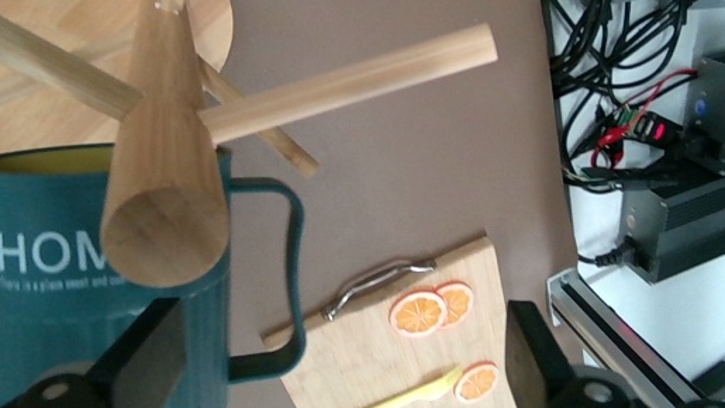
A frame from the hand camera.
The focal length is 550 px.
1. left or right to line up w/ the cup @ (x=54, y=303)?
left
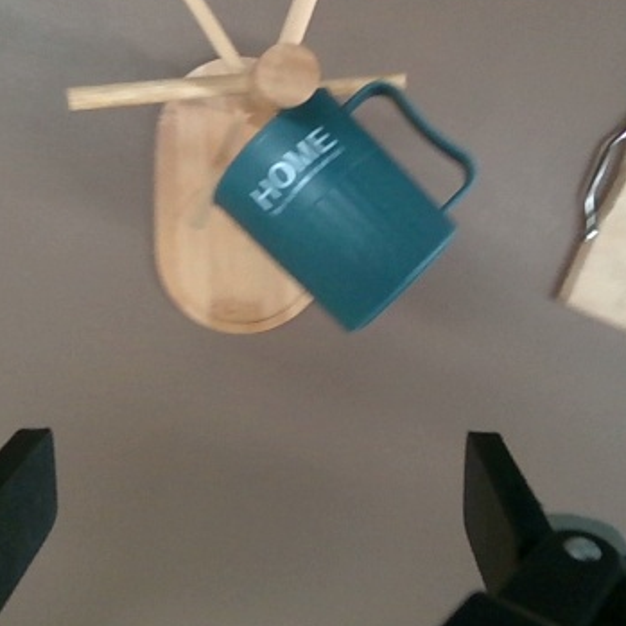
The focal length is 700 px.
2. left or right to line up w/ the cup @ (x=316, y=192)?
right
